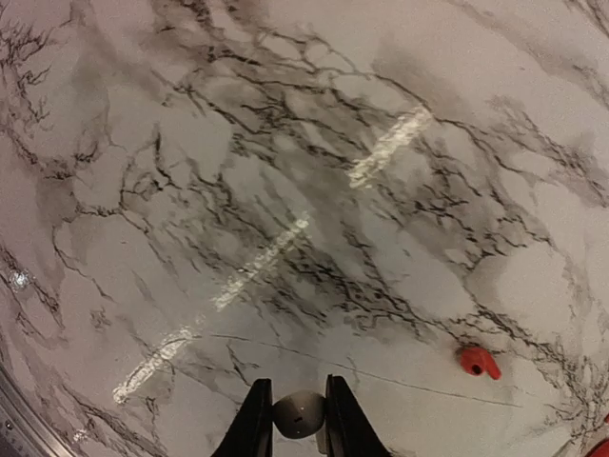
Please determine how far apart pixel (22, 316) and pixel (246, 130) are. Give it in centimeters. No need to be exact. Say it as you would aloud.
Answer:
Twenty-one centimetres
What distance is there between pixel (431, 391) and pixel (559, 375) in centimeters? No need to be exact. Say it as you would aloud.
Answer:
Nine centimetres
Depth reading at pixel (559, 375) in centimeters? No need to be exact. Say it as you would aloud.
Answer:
Fourteen centimetres
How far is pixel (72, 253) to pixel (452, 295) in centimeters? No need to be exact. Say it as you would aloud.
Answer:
Twenty-one centimetres
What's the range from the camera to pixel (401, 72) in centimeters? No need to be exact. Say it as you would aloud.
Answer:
Thirteen centimetres
